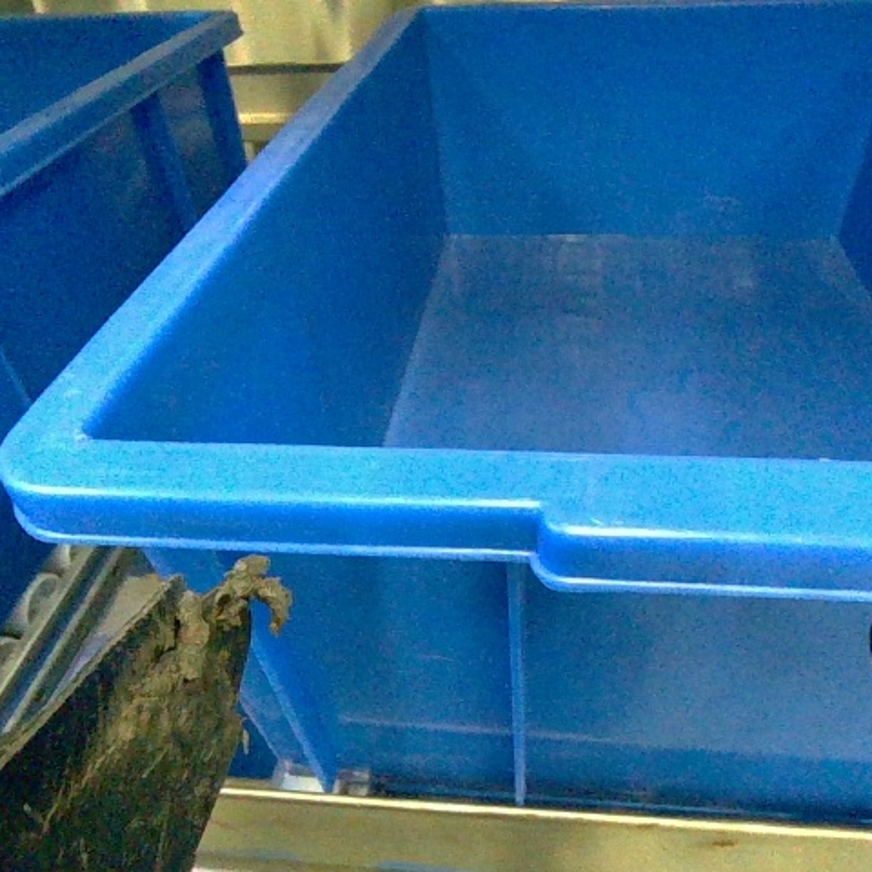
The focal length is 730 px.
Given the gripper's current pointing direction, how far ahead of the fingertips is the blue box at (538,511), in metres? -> 0.032
